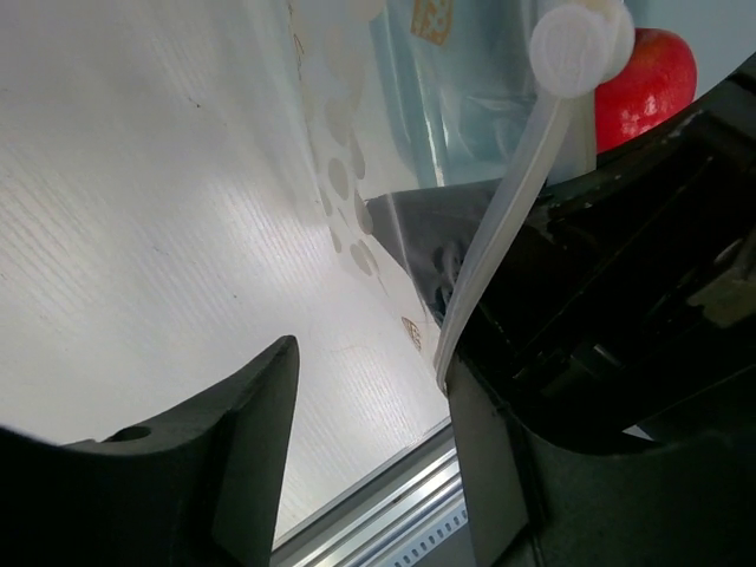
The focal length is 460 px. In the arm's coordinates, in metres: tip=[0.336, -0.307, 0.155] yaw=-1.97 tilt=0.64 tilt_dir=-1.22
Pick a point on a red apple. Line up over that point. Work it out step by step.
Red apple: pixel (655, 88)
Where the gripper would land: (256, 225)
Offset right in the image ~ 0.215 m
Offset up in the image ~ 0.074 m
Image right, in the arm's axes = (cos(yaw), sin(yaw)) = (cos(-1.97), sin(-1.97)) = (-0.389, -0.921)
Image up, in the arm's axes = (-sin(yaw), cos(yaw)) = (0.921, -0.389)
Move = offset right * image right + offset up * image up = 0.215 * (-0.389, -0.921) + 0.074 * (0.921, -0.389) = (-0.015, -0.227) m
New position = tip + move = (0.336, -0.307) + (-0.015, -0.227) = (0.321, -0.534) m
Length of the move = sqrt((-0.015)**2 + (-0.227)**2) = 0.227 m
Lined up already (within 0.02 m)? 0.227 >= 0.02, so no
